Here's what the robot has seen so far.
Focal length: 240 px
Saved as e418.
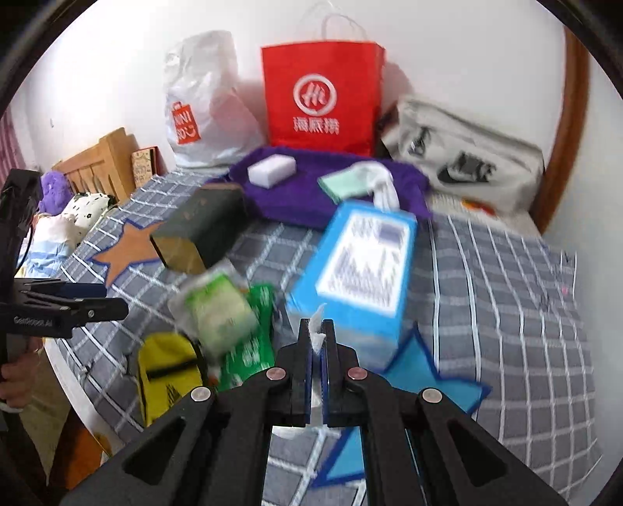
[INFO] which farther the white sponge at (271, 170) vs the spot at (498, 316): The white sponge at (271, 170)
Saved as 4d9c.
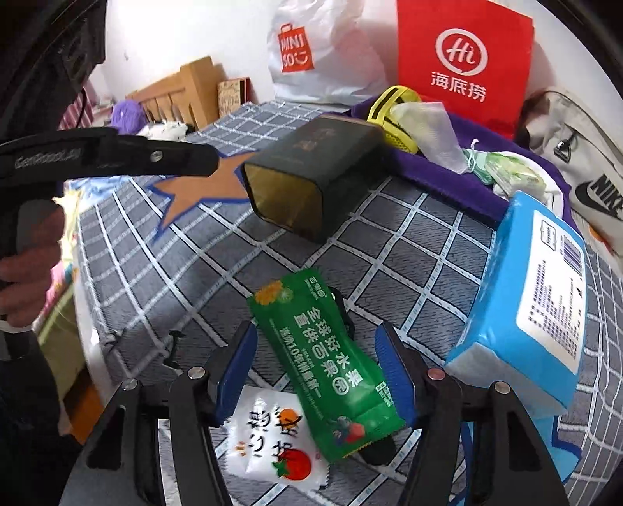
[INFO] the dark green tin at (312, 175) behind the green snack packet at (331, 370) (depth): 0.020 m
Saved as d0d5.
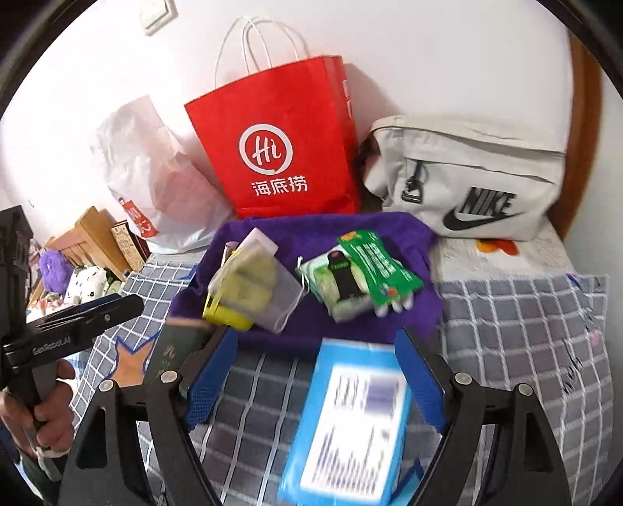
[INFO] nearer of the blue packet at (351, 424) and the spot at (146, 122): The blue packet at (351, 424)
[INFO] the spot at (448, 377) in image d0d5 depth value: 0.069 m
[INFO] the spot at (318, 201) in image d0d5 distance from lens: 0.369 m
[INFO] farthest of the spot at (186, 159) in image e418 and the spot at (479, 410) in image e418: The spot at (186, 159) in image e418
